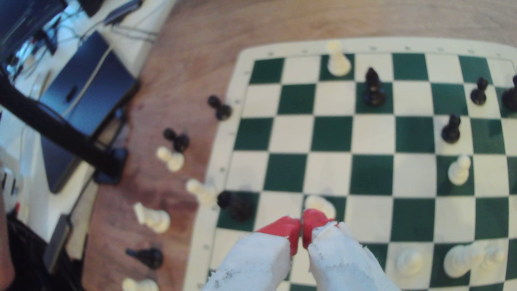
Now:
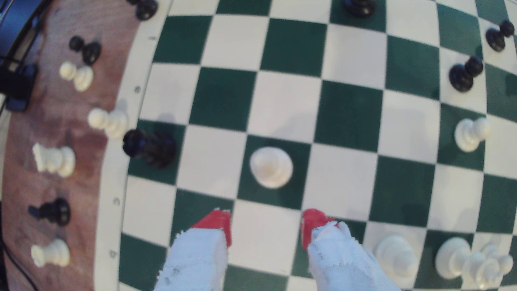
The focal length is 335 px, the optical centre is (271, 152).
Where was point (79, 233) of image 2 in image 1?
[169, 274]
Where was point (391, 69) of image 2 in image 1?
[398, 139]
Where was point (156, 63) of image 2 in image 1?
[236, 151]
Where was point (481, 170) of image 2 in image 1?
[473, 195]
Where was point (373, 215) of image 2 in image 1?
[393, 238]
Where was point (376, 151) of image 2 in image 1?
[391, 195]
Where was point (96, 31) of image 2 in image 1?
[183, 127]
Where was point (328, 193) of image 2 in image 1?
[360, 227]
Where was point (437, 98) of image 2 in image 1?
[433, 152]
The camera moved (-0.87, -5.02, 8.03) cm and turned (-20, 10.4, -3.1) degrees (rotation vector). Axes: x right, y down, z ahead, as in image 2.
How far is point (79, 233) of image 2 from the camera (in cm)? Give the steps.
In image 1: (169, 274)
Lens distortion: too large to triangulate
Depth ~ 19.8 cm
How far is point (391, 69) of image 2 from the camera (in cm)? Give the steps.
In image 1: (398, 139)
Lens distortion: too large to triangulate
Depth ~ 18.1 cm
